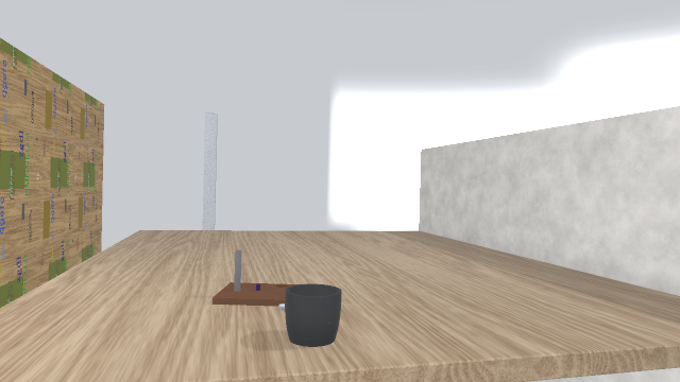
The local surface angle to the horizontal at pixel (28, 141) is 90°.
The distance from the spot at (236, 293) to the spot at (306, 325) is 9.5in.
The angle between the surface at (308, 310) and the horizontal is 88°.
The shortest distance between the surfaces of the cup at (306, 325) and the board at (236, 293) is 4.3in.
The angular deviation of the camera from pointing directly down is 89°.
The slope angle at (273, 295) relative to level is 2°.
